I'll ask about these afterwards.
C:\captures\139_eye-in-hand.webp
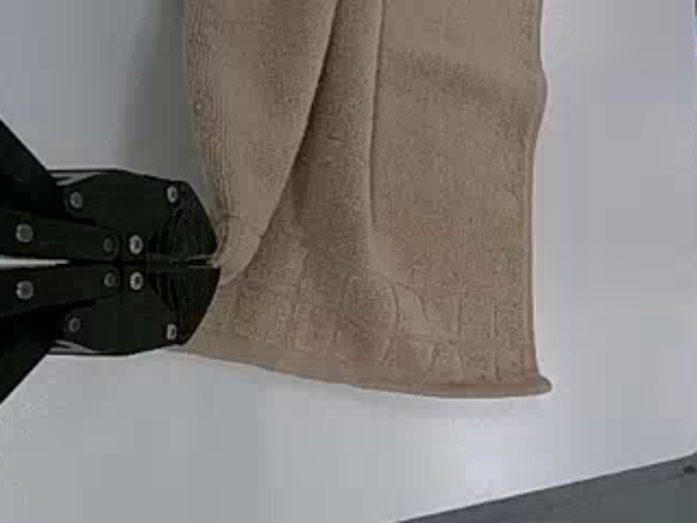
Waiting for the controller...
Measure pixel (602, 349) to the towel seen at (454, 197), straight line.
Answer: That's roughly 17.2cm.
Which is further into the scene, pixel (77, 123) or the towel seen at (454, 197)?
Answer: the towel seen at (454, 197)
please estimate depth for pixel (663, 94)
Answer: About 38.3cm.
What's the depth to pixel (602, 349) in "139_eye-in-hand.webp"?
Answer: 34.3cm.
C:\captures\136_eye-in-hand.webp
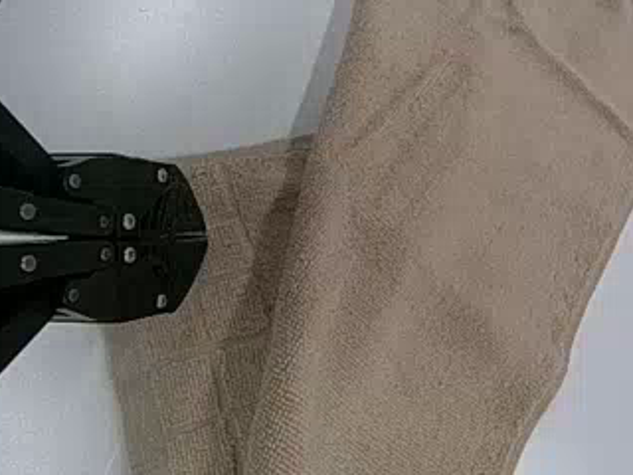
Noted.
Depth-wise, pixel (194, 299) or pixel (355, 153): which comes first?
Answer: That's pixel (194, 299).
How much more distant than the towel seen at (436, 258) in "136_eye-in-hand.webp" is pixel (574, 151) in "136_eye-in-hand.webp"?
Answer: Roughly 4.7cm.
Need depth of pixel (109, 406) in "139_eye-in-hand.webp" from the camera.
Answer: The depth is 22.8cm.
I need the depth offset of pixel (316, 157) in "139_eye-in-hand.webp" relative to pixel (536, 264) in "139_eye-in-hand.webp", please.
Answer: Just about -7.2cm.
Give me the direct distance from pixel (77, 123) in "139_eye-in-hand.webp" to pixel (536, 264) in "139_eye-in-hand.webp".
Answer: 28.6cm
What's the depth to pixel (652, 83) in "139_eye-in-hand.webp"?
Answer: The camera is 37.9cm from pixel (652, 83) in "139_eye-in-hand.webp".
